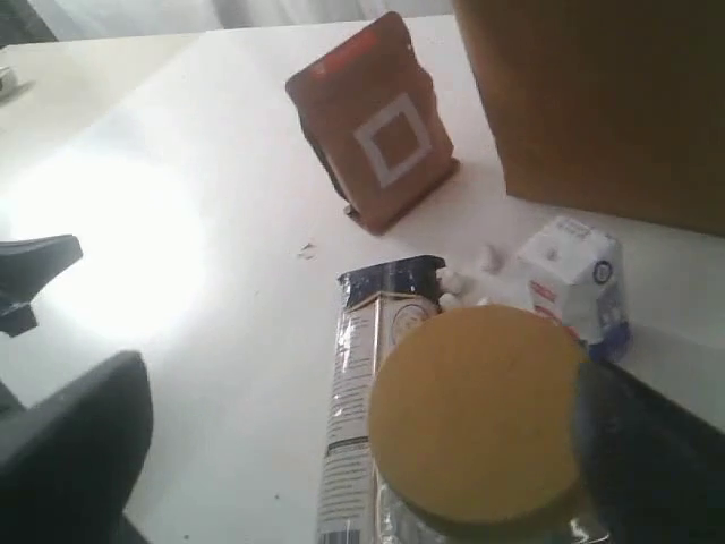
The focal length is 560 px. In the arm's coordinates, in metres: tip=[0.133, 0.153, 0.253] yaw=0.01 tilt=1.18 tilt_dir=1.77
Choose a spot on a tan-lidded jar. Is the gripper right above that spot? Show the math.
Tan-lidded jar: at (476, 421)
Spot straight below the gripper: (476, 539)
Gap right in the picture ≈ 0.005 m
Gap up in the picture ≈ 0.040 m
Picture right, in the arm's axes = (cos(yaw), sin(yaw)) = (cos(0.01), sin(0.01)) = (1.000, 0.010)
Picture up, in the arm's axes = (-sin(yaw), cos(yaw)) = (-0.010, 1.000)
Move = gap right × picture right + gap up × picture up = 0.005 × (1.000, 0.010) + 0.040 × (-0.010, 1.000) = (0.005, 0.040) m
Goal = tip + move = (0.133, 0.153) + (0.005, 0.040) = (0.138, 0.193) m
Length of the move = √(0.005² + 0.040²) = 0.040 m
Lined up (within 0.02 m)? 0.040 ≥ 0.02, so no
